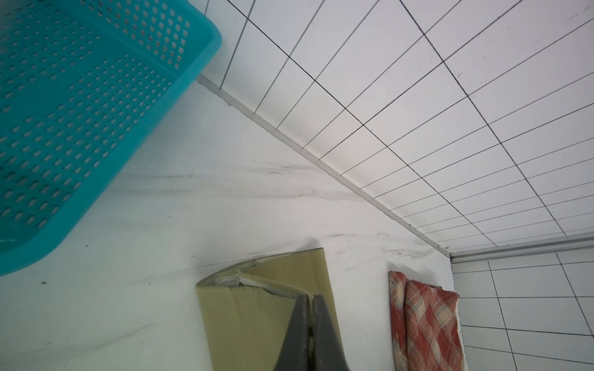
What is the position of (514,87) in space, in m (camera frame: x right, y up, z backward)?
(0.320, 0.142, -0.317)

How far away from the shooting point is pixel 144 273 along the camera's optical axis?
0.252 m

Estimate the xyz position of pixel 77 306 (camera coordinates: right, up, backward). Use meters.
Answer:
(-0.232, -0.115, -0.212)

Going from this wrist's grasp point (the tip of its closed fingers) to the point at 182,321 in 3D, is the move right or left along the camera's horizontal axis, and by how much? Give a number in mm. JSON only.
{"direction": "left", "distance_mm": 153}

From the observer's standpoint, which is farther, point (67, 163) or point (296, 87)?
point (296, 87)

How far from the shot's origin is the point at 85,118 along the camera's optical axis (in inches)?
10.33

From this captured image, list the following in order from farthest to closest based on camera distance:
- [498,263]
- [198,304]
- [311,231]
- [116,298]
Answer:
1. [498,263]
2. [311,231]
3. [198,304]
4. [116,298]

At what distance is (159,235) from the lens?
0.273 m

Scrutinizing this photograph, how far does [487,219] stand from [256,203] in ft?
2.113

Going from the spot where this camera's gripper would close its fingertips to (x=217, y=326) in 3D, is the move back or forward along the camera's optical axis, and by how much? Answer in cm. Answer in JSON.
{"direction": "forward", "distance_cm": 15.6}

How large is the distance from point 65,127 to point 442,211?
778 millimetres

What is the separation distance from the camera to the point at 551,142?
374mm

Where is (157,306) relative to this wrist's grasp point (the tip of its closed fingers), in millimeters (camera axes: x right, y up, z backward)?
(-177, -85, -154)

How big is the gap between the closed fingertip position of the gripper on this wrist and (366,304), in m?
0.424

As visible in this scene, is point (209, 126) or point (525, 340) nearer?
point (209, 126)

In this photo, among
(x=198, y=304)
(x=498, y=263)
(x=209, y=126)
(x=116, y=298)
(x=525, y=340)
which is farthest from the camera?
(x=498, y=263)

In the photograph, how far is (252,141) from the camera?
414 millimetres

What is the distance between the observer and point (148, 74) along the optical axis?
0.327 metres

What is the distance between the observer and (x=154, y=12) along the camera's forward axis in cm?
29.1

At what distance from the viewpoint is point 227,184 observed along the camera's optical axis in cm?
35.3

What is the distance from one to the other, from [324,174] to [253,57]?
0.899ft

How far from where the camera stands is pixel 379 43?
0.309 meters

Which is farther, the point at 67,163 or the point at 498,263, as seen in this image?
the point at 498,263

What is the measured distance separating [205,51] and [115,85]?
0.459ft

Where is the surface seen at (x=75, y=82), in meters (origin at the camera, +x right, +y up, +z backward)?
(-0.298, 0.125, -0.269)

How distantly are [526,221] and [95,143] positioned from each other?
3.027 ft

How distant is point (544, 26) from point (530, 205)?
427 mm
